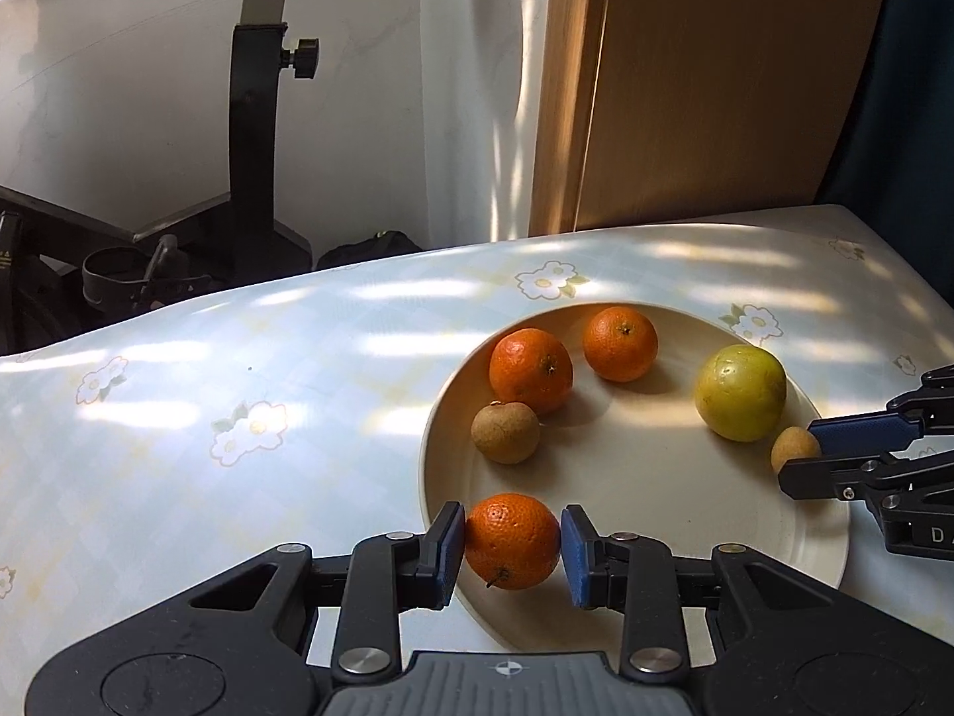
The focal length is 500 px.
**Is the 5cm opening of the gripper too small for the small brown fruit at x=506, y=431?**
No

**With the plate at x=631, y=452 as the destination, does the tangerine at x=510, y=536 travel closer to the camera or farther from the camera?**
Farther

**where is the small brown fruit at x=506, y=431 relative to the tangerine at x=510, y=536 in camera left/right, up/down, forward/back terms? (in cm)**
0.2cm left, 2.8cm up, 6.2cm forward

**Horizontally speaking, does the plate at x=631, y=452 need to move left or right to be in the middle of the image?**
Left

